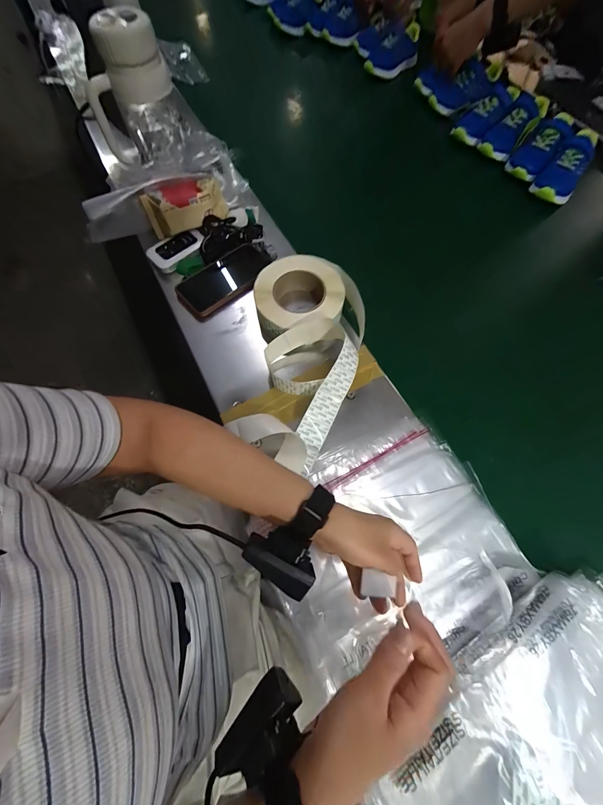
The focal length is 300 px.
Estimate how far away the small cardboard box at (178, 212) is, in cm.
51.0
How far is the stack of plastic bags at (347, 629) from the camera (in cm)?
34.8
